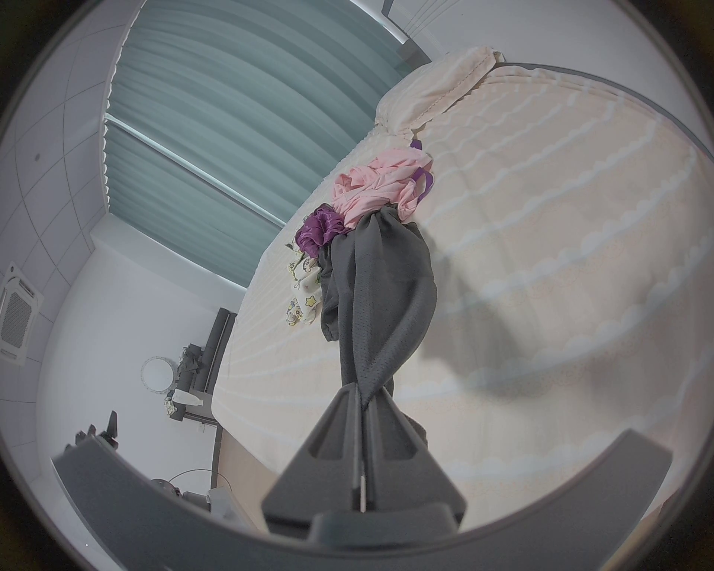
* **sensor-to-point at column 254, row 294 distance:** 116.0 cm
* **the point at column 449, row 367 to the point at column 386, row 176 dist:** 33.0 cm
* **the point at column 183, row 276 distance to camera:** 216.6 cm
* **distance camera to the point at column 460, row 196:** 25.0 cm
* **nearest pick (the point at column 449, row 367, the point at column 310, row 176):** the point at column 449, row 367
